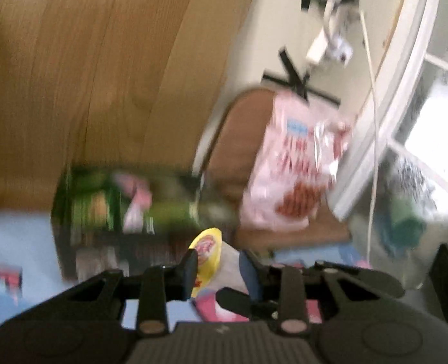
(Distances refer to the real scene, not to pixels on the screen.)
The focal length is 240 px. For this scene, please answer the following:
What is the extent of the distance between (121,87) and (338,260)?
461 mm

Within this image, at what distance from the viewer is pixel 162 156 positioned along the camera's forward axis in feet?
1.22

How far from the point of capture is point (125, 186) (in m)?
0.31

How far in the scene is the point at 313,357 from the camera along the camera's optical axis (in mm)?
43

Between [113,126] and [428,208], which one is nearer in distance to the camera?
[113,126]

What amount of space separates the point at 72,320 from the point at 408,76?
2.369 feet

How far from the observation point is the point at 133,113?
1.003 ft

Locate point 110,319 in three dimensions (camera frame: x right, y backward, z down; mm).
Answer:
(-34, -56, 40)

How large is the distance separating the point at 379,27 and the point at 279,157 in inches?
18.03

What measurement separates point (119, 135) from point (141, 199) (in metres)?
0.10

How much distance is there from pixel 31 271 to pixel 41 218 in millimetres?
95

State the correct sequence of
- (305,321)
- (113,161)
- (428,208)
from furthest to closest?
(428,208), (113,161), (305,321)

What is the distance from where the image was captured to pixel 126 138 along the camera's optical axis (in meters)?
0.32

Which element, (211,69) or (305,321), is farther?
(211,69)

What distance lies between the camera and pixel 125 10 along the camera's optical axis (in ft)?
0.70

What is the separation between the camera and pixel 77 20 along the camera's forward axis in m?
0.20

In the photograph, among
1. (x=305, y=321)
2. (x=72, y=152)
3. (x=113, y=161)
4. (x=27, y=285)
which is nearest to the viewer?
(x=305, y=321)

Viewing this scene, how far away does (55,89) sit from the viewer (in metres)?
0.23

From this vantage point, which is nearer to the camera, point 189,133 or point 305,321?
point 305,321

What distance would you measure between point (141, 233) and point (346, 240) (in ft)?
1.47

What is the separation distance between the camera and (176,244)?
9.52 inches

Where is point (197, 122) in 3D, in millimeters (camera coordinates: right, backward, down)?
(-40, -360, -92)

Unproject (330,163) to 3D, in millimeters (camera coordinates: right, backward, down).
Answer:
(194, -409, -36)
